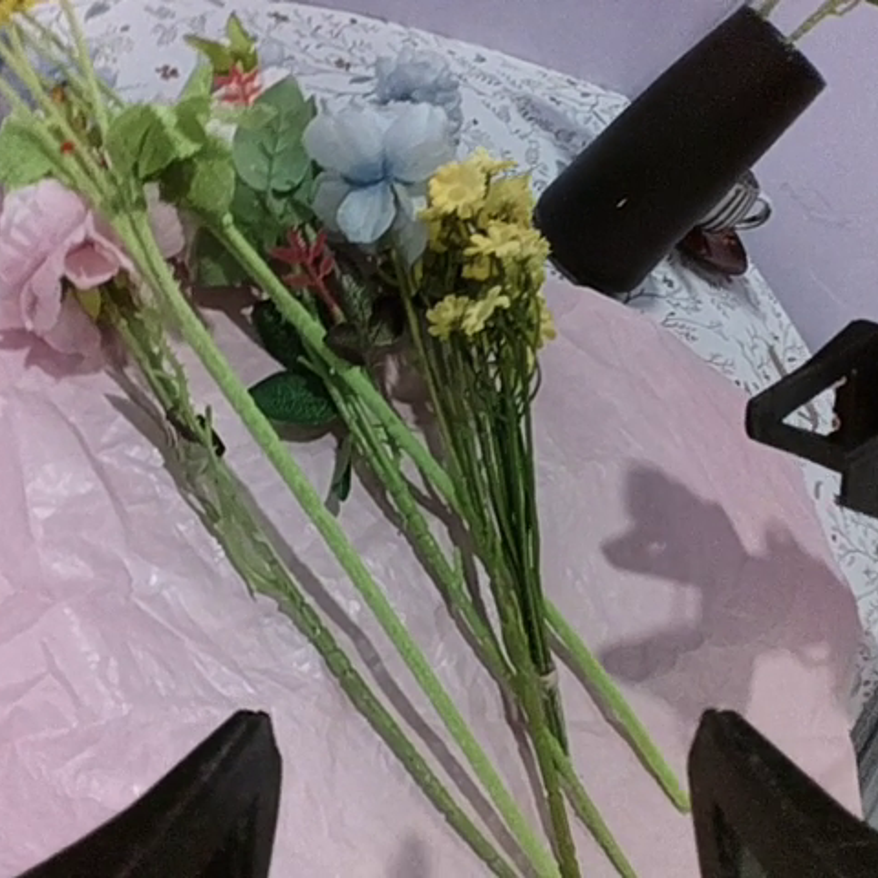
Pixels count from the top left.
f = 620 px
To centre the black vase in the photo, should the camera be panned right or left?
Right.
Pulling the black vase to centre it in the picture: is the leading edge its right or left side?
Left.
